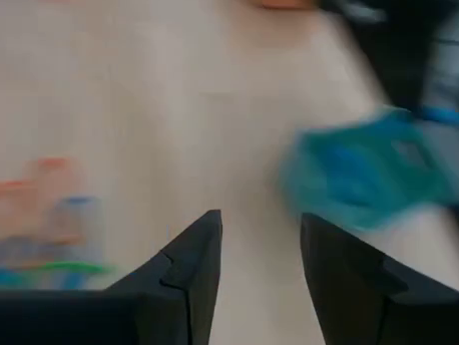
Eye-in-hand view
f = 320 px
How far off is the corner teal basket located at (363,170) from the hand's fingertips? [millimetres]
270

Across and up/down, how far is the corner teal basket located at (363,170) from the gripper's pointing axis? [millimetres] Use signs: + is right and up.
[128, -71]

